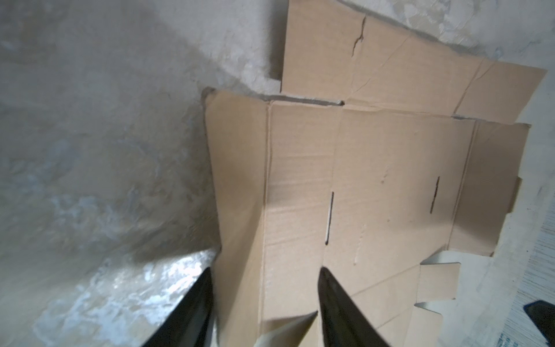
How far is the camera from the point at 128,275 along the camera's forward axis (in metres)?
0.10

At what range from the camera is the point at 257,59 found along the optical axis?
0.329ft

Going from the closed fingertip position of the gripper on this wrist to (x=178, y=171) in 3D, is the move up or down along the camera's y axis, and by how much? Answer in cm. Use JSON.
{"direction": "up", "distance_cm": 4.9}

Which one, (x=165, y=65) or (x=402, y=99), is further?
(x=402, y=99)

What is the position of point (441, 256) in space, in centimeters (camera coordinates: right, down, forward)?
(22.3, 10.5, 24.6)

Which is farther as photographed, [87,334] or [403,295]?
[403,295]

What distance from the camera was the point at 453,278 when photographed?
228mm

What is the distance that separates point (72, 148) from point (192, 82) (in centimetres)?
5.4

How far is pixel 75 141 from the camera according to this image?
0.252 feet

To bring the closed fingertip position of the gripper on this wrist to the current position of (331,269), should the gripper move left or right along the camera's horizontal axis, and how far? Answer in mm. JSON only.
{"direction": "right", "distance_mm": 53}

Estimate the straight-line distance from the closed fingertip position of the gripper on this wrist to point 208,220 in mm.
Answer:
41

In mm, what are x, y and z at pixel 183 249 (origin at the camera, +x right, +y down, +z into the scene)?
(-44, 41, 103)

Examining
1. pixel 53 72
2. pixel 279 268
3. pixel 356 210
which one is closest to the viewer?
pixel 53 72

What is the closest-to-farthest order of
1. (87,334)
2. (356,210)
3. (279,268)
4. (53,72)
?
1. (53,72)
2. (87,334)
3. (279,268)
4. (356,210)

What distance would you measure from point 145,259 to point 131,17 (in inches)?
3.94

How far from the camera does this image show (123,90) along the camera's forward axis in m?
0.08

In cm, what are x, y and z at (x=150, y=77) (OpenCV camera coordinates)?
(-4.9, -3.6, 8.3)

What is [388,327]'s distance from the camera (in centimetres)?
21.2

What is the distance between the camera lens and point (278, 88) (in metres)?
0.11

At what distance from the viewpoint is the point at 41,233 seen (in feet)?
0.26

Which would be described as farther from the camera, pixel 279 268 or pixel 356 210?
pixel 356 210

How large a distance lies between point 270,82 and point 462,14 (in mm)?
195

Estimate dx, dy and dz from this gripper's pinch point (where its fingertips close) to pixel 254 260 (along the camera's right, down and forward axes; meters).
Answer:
(-0.006, -0.001, 0.018)

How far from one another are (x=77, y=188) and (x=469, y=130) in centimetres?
32.7

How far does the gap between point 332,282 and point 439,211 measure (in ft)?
0.71

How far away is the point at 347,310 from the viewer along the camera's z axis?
66mm
